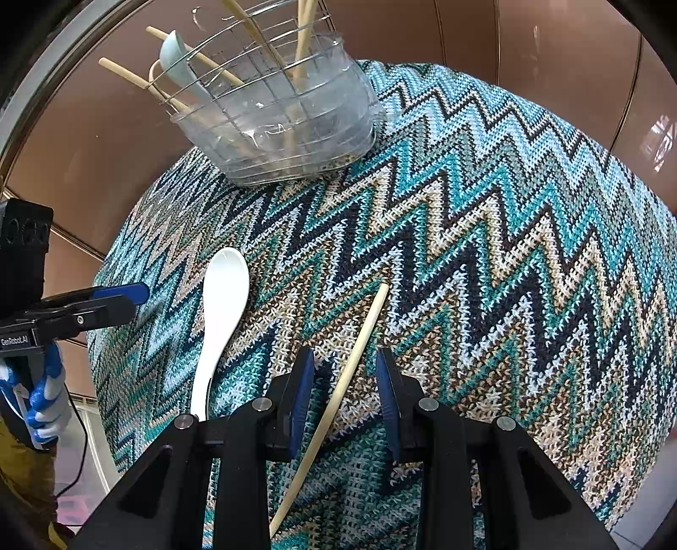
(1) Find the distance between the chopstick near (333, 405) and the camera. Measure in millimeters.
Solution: Estimated at 129 mm.
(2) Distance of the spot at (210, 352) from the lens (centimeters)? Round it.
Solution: It's roughly 15 cm from the lens.
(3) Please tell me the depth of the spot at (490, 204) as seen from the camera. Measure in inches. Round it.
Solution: The spot at (490, 204) sits about 6 in away.
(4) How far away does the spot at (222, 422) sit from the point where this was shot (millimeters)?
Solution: 68 mm, roughly.
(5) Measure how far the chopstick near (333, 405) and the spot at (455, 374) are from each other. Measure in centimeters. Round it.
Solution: Somewhere around 7 cm.
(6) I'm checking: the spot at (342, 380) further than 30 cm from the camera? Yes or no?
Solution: no
